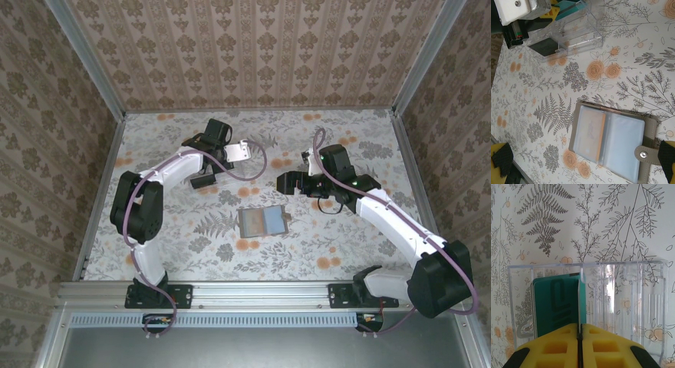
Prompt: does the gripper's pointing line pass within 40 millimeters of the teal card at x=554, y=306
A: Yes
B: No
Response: A

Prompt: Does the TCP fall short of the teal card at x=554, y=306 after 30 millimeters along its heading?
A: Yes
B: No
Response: B

